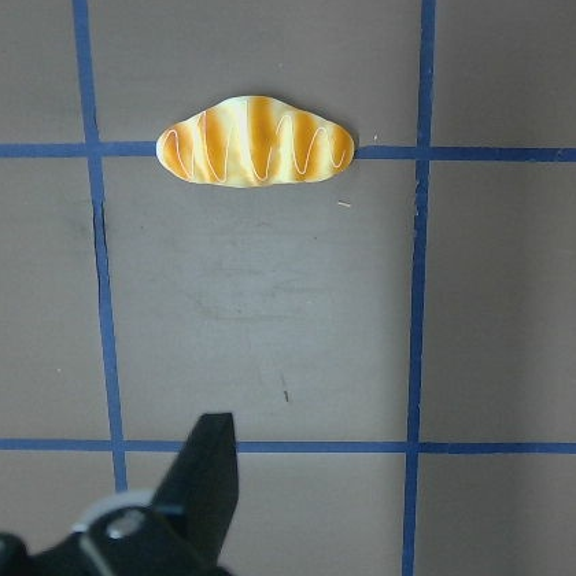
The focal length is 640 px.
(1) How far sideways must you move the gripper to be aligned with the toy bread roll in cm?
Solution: Looks like 10.3 cm to the left.
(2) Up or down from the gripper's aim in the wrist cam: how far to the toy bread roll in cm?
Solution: Around 6.4 cm up, I think.
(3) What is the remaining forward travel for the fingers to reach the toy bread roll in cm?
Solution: 28.9 cm ahead.
